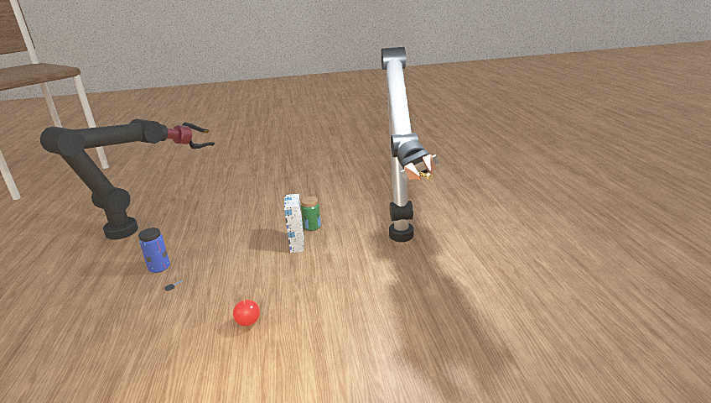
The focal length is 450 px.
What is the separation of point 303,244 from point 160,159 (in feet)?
3.924

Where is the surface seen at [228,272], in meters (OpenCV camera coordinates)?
(-0.374, 0.209, 1.328)

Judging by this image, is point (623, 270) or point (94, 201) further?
point (94, 201)

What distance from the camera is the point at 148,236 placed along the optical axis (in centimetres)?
129.2

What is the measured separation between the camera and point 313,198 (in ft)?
4.928

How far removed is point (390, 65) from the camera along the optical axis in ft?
4.224

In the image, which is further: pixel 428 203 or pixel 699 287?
pixel 428 203

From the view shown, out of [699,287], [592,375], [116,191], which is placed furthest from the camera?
[116,191]

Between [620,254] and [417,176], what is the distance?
28.44 inches

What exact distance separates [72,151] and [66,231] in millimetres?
417

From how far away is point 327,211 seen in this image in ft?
5.381

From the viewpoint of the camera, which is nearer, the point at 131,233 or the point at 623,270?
the point at 623,270

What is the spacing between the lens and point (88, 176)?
1.413 meters

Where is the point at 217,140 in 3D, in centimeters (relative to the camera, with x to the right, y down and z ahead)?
(-74.2, -32.7, 243.0)

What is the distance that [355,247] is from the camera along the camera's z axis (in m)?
1.414

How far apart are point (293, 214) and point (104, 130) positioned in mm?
684

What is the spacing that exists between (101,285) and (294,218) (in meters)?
0.585

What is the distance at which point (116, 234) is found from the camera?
152.3 centimetres

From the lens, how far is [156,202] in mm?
1778

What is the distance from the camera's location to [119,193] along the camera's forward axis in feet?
4.907

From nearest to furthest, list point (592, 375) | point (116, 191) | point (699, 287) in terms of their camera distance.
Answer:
point (592, 375), point (699, 287), point (116, 191)

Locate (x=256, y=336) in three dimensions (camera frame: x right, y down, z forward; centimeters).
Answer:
(-23.9, 32.4, 108.5)

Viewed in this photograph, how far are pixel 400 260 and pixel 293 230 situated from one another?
13.12 inches
